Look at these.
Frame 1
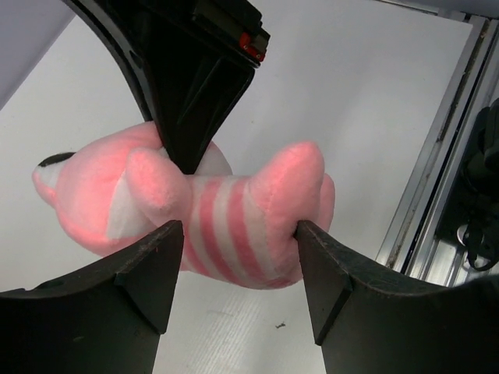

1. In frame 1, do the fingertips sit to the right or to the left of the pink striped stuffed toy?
Right
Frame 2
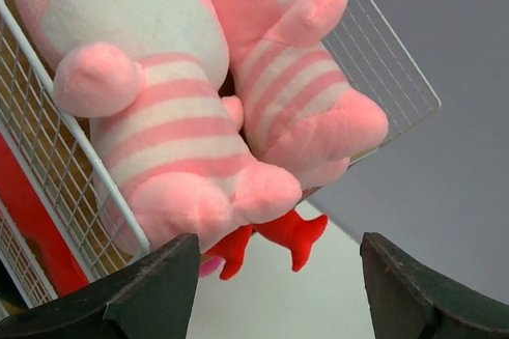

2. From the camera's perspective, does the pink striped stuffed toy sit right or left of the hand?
Left
